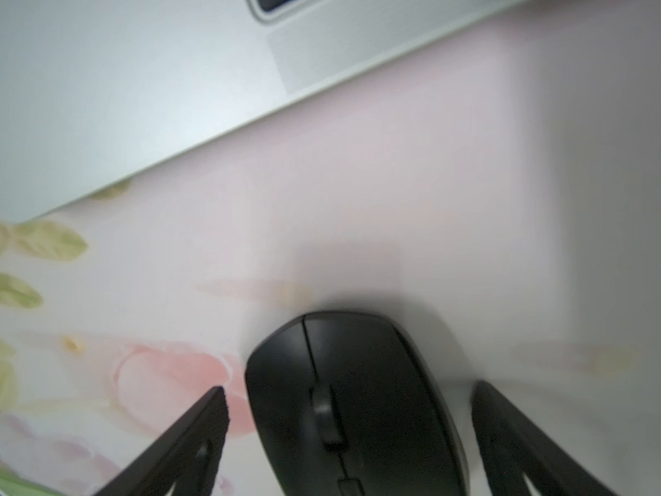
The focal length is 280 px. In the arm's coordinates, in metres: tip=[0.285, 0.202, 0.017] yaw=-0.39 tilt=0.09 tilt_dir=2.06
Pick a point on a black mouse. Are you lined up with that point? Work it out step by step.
Black mouse: at (355, 428)
Where the gripper would land: (349, 400)
Offset right in the picture ≈ 0.003 m
Offset up in the picture ≈ 0.013 m (measured in the arm's xy plane; from this camera angle, the point appears below the landing spot)
Picture right, in the arm's axes = (cos(yaw), sin(yaw)) = (cos(-0.39), sin(-0.39)) = (0.925, -0.380)
Picture up, in the arm's axes = (-sin(yaw), cos(yaw)) = (0.380, 0.925)
Move = offset right × picture right + offset up × picture up = 0.003 × (0.925, -0.380) + 0.013 × (0.380, 0.925) = (0.008, 0.011) m
Target = tip + move = (0.285, 0.202) + (0.008, 0.011) = (0.293, 0.213) m
Distance to move = √(0.008² + 0.011²) = 0.014 m
Lined up (within 0.02 m)? 0.014 < 0.02, so yes
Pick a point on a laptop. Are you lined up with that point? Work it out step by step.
Laptop: at (93, 87)
Where the gripper would land: (349, 400)
Offset right in the picture ≈ -0.062 m
Offset up in the picture ≈ 0.089 m
Picture right, in the arm's axes = (cos(yaw), sin(yaw)) = (cos(-0.39), sin(-0.39)) = (0.925, -0.380)
Picture up, in the arm's axes = (-sin(yaw), cos(yaw)) = (0.380, 0.925)
Move = offset right × picture right + offset up × picture up = -0.062 × (0.925, -0.380) + 0.089 × (0.380, 0.925) = (-0.024, 0.106) m
Target = tip + move = (0.285, 0.202) + (-0.024, 0.106) = (0.261, 0.308) m
Distance to move = √((-0.024)² + 0.106²) = 0.109 m
Lined up (within 0.02 m)? 0.109 ≥ 0.02, so no
